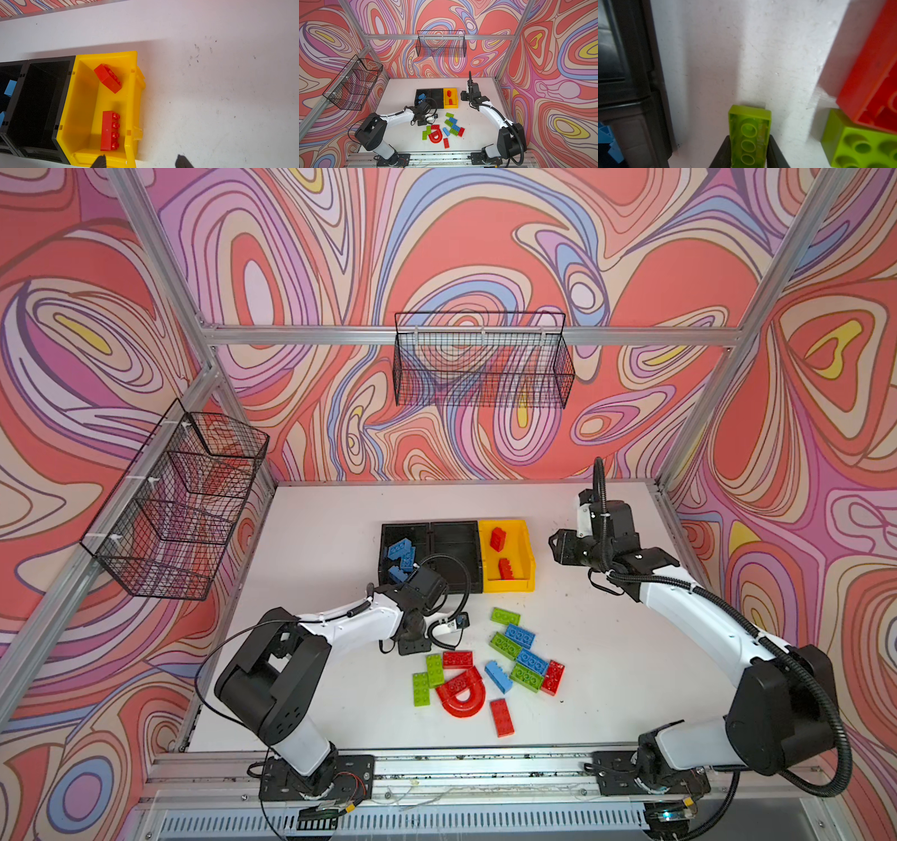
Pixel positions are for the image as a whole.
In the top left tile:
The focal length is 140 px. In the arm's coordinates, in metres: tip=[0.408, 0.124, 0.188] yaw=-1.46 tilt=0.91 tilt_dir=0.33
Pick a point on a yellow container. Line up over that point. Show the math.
Yellow container: pixel (84, 110)
Spot straight below the gripper: (165, 154)
Gap right in the image: about -0.142 m
Gap up in the image: about 0.072 m
Image right, in the arm's axes = (cos(yaw), sin(yaw)) = (cos(-1.46), sin(-1.46)) = (0.111, -0.994)
Image up, in the arm's axes = (-sin(yaw), cos(yaw)) = (0.994, 0.111)
Move = gap right * image right + gap up * image up = -0.142 * (0.111, -0.994) + 0.072 * (0.994, 0.111) = (0.056, 0.149) m
Target = tip + move = (0.408, 0.124) + (0.056, 0.149) = (0.464, 0.273) m
Distance to move = sqrt(0.056^2 + 0.149^2) = 0.159 m
Lined up before moving (within 0.02 m)? 0.159 >= 0.02, so no
